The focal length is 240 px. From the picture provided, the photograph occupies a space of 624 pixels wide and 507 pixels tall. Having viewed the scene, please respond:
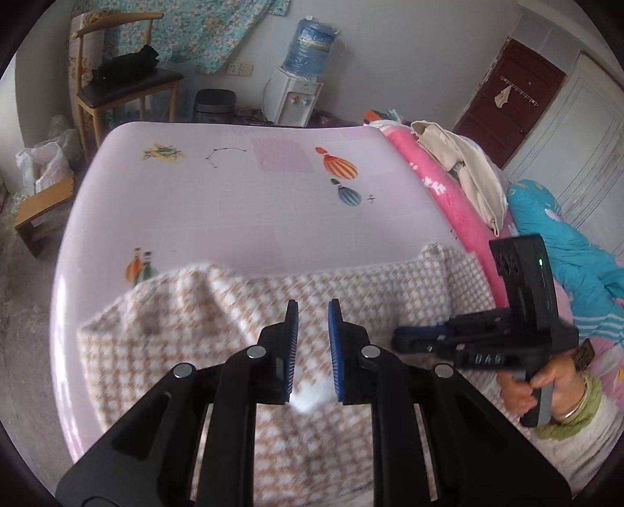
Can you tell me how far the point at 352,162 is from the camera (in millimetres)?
426

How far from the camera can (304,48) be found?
1.038 m

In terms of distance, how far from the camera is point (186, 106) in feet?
3.455

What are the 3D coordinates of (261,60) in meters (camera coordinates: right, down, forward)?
(-0.336, -1.220, 1.177)

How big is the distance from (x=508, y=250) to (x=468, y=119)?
3.061m

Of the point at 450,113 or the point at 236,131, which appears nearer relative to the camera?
the point at 236,131

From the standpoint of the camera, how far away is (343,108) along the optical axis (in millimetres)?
1733

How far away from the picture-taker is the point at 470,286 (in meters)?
0.300

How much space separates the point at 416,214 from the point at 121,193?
0.447m

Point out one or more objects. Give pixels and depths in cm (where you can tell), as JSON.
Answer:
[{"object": "blue water dispenser", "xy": [298, 74]}, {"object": "fluffy tan-and-white houndstooth knitted garment", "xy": [351, 285], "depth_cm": 21.8}]

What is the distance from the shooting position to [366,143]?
1.527 feet

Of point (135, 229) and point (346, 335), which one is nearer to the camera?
point (346, 335)

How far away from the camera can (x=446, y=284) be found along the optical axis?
0.865ft

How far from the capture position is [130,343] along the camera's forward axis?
125 mm

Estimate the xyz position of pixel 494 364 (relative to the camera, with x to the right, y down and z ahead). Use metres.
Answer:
(0.135, 0.087, 0.124)

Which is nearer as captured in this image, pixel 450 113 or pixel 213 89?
pixel 213 89

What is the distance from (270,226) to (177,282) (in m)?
0.138

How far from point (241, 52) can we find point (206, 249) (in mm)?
1524
